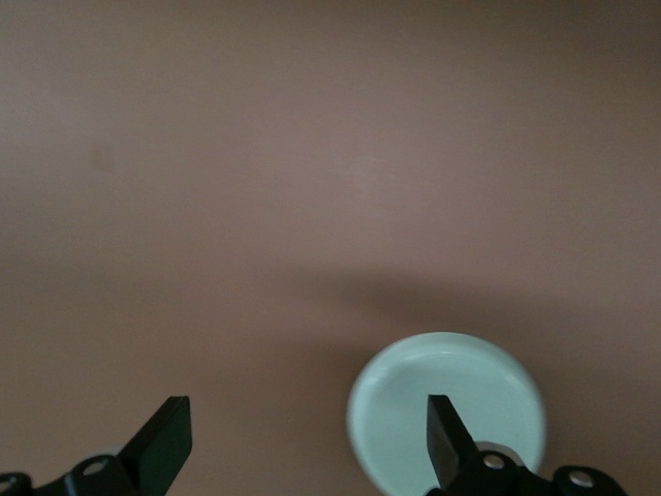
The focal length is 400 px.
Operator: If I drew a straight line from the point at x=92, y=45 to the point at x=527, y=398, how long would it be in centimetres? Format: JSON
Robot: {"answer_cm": 55.1}
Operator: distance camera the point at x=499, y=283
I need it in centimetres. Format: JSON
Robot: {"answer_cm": 36.9}
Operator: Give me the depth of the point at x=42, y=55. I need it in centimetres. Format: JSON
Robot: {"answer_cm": 42.0}
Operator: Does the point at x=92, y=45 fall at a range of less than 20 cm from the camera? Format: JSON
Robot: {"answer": false}
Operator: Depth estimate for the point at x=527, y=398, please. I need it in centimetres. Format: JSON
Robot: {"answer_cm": 36.0}
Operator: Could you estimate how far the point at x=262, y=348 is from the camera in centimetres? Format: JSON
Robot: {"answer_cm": 40.9}
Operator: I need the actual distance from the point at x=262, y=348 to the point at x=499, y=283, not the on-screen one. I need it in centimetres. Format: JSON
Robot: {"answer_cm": 23.9}
